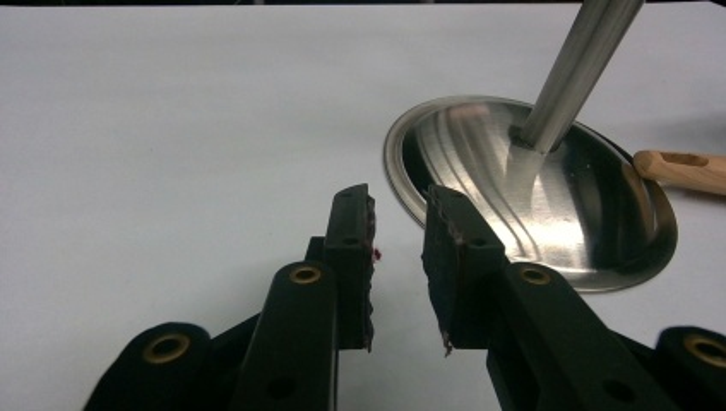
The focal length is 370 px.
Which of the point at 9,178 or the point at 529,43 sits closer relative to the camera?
the point at 9,178

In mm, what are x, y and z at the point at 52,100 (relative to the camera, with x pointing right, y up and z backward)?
(-168, 57, -200)

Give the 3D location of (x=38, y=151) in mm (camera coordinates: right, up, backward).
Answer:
(-151, 25, -171)

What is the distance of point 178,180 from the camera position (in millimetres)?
167

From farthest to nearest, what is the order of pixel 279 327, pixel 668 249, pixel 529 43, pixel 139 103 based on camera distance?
pixel 529 43 → pixel 139 103 → pixel 668 249 → pixel 279 327

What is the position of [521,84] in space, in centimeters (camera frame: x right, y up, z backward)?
(11.6, 8.9, -27.1)

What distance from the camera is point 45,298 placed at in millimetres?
123

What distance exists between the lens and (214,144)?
7.39 inches

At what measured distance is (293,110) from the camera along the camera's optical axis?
0.216 m

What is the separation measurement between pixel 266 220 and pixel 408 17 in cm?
27.2

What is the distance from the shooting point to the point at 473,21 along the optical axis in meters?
0.356

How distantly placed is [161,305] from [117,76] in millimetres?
170

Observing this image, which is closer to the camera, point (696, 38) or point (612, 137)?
point (612, 137)

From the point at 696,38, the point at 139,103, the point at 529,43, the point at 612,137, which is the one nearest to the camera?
the point at 139,103

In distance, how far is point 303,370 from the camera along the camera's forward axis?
50 millimetres

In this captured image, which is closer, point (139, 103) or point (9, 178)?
point (9, 178)

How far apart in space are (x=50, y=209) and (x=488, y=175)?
193 millimetres

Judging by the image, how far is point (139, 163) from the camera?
172 millimetres

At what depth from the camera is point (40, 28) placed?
0.256 meters

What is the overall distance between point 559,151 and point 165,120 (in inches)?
8.32

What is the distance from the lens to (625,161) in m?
0.202

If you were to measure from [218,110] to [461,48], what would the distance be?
0.205 metres

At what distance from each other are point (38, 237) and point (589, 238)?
8.78 inches
